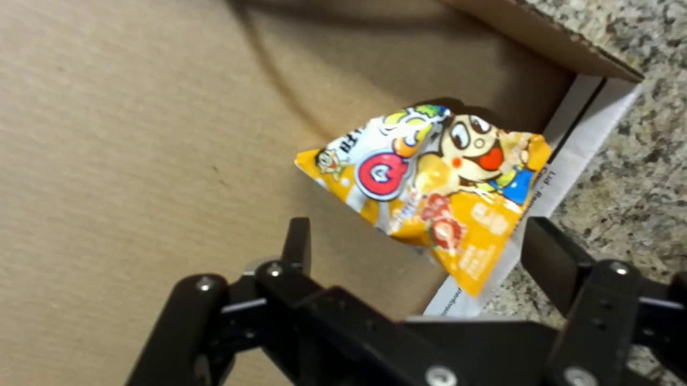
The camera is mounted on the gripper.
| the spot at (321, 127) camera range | 198 mm. |
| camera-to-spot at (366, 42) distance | 185 mm. |
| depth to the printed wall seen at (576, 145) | 185 mm. |
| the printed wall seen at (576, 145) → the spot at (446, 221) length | 80 mm. |
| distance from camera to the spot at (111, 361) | 243 mm. |
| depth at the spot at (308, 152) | 184 mm. |
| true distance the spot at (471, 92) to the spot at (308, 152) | 89 mm. |
